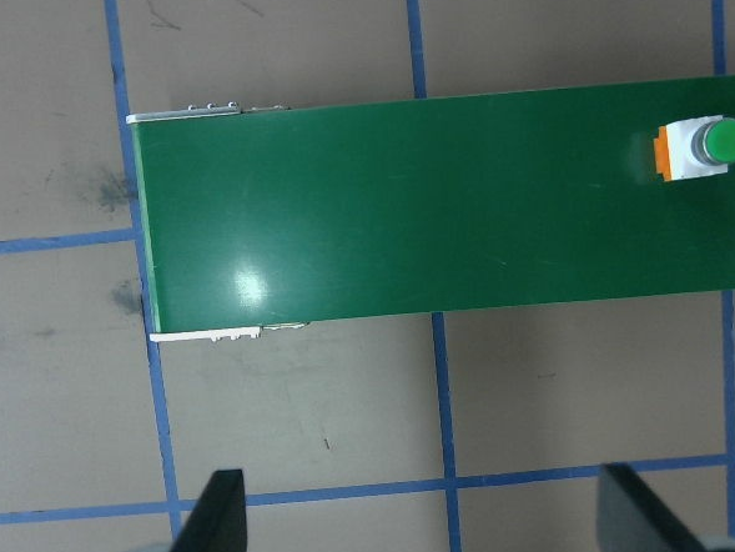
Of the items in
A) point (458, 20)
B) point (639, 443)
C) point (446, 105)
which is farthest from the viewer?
point (639, 443)

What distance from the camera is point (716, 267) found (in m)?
0.409

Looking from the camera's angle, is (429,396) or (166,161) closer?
(166,161)

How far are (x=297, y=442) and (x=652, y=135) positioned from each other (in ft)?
1.207

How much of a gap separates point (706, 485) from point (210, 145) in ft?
1.620

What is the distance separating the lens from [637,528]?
123 mm

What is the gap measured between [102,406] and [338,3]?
0.391 m

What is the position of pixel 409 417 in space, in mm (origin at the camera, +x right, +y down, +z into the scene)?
(36, 121, 493)

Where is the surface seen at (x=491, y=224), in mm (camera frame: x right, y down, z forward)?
(88, -37, 409)

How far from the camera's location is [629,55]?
1.507ft

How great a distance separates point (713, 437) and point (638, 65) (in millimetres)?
319

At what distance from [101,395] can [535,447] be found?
0.374 metres

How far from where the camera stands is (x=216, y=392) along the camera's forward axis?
0.495 metres

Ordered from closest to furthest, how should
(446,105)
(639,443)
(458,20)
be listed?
(446,105) → (458,20) → (639,443)

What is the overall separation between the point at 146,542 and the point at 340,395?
0.216m

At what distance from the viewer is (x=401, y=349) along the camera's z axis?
1.600ft

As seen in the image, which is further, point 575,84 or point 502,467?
point 502,467

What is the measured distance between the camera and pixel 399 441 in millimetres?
496

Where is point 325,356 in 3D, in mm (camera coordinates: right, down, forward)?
(-36, 68, 490)

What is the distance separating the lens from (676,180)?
40.4 cm

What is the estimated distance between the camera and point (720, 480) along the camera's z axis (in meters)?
0.493

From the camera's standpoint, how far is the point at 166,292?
1.367ft

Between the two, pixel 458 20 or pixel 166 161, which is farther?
pixel 458 20
